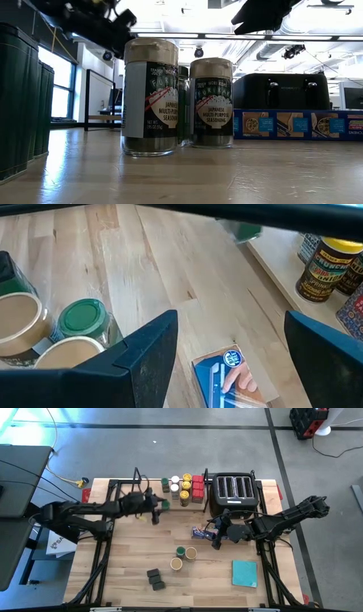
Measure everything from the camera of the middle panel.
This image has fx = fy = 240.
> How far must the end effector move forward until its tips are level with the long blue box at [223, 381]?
About 95mm
